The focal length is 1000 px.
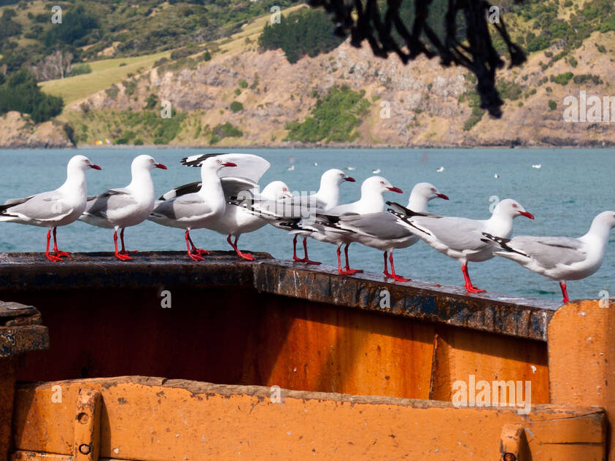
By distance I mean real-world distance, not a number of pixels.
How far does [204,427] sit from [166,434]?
176 mm

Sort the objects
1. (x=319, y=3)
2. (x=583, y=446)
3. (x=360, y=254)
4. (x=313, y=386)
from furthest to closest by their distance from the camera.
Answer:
(x=360, y=254) → (x=313, y=386) → (x=583, y=446) → (x=319, y=3)

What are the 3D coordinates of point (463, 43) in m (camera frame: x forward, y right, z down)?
(2.49, 0.39, -0.46)

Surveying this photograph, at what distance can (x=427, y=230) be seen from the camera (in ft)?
24.3

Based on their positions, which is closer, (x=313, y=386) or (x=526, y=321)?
(x=526, y=321)

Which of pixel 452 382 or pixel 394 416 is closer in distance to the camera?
pixel 394 416

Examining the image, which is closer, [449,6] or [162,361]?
[449,6]

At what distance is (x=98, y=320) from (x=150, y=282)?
0.45 meters

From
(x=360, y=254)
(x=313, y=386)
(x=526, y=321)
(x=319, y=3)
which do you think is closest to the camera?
(x=319, y=3)

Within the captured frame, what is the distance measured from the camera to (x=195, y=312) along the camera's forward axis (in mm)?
7103

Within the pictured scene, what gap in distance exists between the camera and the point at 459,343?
19.2 ft

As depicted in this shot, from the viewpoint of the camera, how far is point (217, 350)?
713 cm

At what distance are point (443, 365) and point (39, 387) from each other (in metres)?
2.46

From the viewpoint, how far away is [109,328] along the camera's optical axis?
22.7 ft

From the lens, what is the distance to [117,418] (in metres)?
4.41

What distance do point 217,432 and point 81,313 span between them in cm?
275

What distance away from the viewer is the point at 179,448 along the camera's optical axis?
4.37 meters

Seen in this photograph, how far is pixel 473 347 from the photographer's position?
574cm

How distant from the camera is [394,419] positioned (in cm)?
424

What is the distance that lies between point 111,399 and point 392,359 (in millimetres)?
2291

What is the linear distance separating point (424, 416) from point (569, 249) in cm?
376

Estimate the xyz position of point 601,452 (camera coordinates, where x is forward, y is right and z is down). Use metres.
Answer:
(4.16, 1.21, 0.92)

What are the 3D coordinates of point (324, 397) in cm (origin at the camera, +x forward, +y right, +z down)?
(431, 7, 72)
